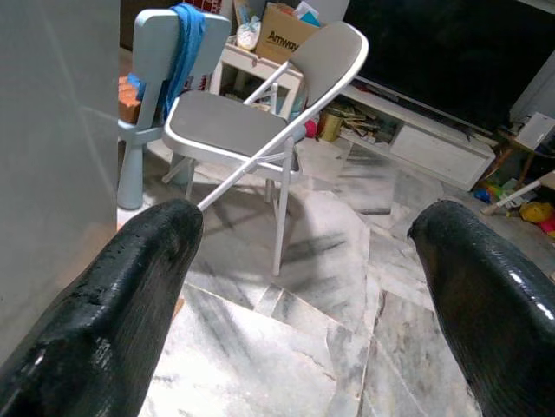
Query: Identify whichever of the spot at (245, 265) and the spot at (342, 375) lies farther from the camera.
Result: The spot at (245, 265) is deeper.
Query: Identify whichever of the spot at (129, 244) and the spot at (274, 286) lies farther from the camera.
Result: The spot at (274, 286) is deeper.
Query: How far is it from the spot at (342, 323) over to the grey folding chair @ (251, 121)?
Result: Straight line: 27.0 inches.
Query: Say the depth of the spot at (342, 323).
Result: I'd say 43.1 inches.
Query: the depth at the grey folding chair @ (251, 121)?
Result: The grey folding chair @ (251, 121) sits about 42.3 inches away.
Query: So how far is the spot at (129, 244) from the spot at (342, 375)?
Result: Looks like 39.9 inches.
